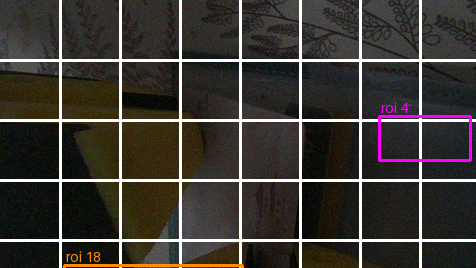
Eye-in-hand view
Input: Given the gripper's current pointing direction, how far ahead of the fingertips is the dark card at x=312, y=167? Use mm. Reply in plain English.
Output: In the pointing direction, the distance still to close between the jaws and the dark card at x=312, y=167 is 8 mm.
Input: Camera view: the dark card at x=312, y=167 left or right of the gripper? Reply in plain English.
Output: To reach the dark card at x=312, y=167, the hand has to go right.
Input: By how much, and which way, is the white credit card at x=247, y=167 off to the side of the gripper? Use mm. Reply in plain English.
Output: The arm's lateral step to align the jaws with the white credit card at x=247, y=167 is 6 mm left.
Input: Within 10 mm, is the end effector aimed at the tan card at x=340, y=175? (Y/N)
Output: N.
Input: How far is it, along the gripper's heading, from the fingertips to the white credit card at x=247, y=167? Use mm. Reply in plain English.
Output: The forward offset of the white credit card at x=247, y=167 from the gripper's fingertips along the gripper's axis is 10 mm.
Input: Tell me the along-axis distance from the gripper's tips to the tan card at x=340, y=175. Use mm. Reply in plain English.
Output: The axial distance from the jaws to the tan card at x=340, y=175 is 5 mm.
